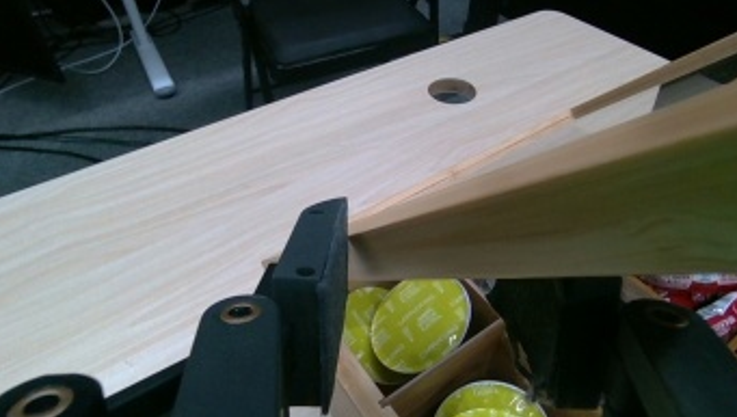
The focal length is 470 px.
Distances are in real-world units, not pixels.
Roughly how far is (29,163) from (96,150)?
177 mm

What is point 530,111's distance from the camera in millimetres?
459

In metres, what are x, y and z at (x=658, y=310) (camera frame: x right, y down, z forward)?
(0.045, 0.016, 0.070)

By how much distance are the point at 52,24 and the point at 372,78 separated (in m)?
1.948

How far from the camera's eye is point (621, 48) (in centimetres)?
54.1

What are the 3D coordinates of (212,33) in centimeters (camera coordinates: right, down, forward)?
(-62.7, -70.7, 192.9)

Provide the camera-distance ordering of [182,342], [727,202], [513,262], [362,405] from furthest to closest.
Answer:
[182,342] > [362,405] > [513,262] > [727,202]

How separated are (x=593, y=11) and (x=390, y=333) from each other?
4.209 ft

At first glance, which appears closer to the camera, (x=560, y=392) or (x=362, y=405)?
(x=560, y=392)

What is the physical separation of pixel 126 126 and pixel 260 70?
0.728 metres

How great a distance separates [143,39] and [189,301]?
1.777 m

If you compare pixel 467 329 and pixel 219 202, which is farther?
pixel 219 202

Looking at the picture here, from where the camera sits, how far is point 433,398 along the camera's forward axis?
209 millimetres

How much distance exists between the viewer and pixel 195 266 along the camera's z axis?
332mm

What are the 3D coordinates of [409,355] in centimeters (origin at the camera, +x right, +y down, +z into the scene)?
(1.9, 6.8, 21.5)

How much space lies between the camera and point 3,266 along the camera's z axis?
0.336m

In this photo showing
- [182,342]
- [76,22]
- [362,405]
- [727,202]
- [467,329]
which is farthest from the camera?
[76,22]

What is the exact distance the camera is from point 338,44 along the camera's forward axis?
3.313 ft

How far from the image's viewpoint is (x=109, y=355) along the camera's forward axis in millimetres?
286

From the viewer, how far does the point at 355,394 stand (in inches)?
7.49

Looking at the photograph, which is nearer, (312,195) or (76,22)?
(312,195)

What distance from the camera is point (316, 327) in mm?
76

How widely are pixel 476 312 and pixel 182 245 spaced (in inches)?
8.87
